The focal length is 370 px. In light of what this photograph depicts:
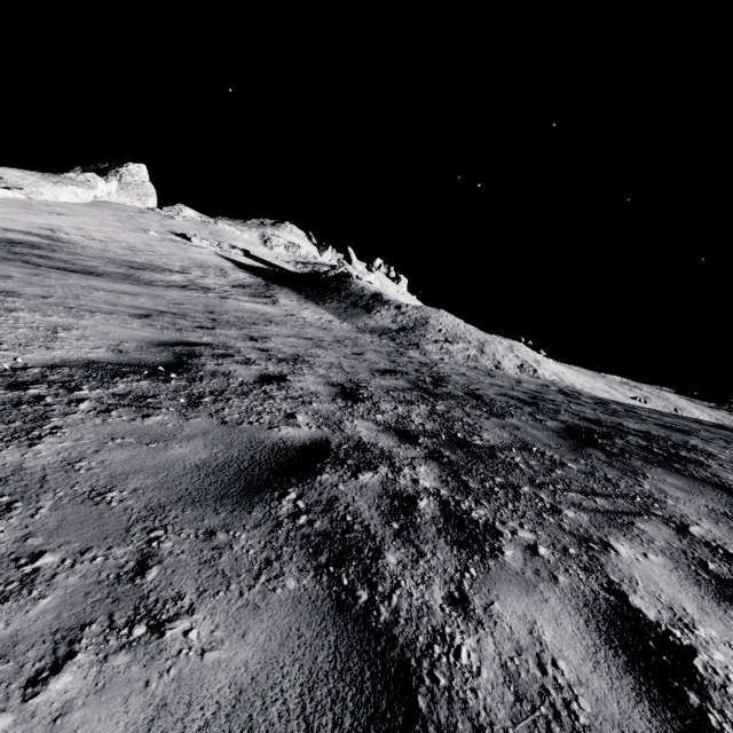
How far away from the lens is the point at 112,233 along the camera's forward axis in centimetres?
2670

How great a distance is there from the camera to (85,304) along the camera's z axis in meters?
6.94

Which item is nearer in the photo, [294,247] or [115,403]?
[115,403]

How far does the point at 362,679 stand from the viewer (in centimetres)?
110

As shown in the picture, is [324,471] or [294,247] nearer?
[324,471]

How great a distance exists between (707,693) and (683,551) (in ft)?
3.76

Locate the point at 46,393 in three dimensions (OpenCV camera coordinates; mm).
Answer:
(-2414, 203, 2764)

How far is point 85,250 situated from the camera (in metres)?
19.9

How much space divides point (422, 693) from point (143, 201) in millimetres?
52885

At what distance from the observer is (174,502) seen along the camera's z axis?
5.82ft

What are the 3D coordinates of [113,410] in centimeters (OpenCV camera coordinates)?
(-185, 32, 269)

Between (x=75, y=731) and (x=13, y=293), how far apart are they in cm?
748

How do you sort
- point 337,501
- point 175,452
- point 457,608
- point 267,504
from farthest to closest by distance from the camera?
point 175,452
point 337,501
point 267,504
point 457,608

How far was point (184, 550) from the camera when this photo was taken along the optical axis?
1.48 m

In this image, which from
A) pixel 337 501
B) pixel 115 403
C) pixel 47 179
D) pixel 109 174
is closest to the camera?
pixel 337 501

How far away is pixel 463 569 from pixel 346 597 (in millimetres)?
616

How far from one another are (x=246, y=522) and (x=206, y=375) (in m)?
2.78

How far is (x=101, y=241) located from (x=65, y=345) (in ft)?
83.0

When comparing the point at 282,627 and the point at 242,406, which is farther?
the point at 242,406

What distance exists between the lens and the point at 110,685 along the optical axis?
96 cm

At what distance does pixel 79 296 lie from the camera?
7.76m

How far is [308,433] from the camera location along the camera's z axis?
3.02m

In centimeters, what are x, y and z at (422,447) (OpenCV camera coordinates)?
(51, 74, 337)
